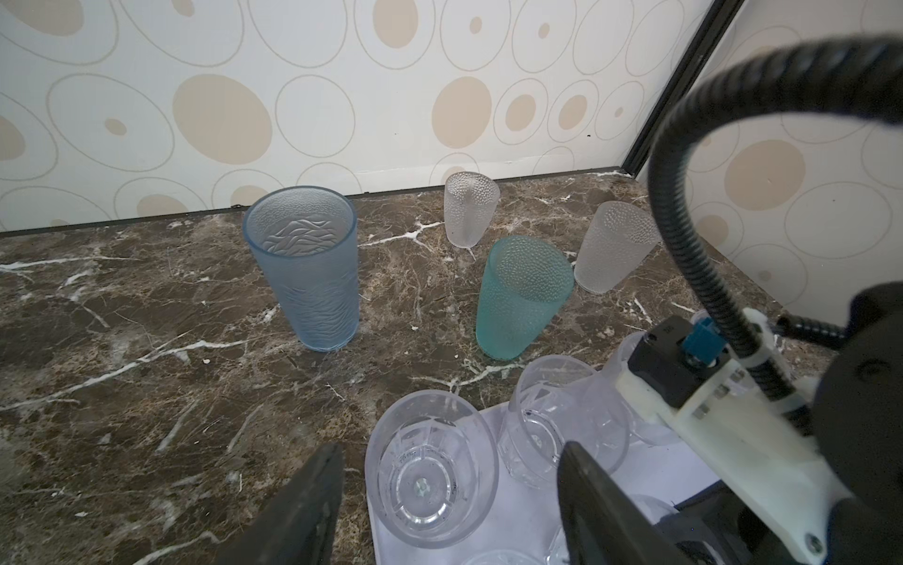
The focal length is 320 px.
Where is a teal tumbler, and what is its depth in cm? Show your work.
Pixel: (547, 273)
Edge pixels: (504, 359), (540, 240)
Size in pixels = √((540 - 504)² + (359 - 240)²) = 124 px
True size ≈ 12.2 cm
Distance from the camera = focal length · true size / size in pixels = 320 · 12.2 / 124 = 31.5 cm
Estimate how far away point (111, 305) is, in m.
0.334
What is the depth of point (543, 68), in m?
0.512
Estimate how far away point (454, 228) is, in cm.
43.4
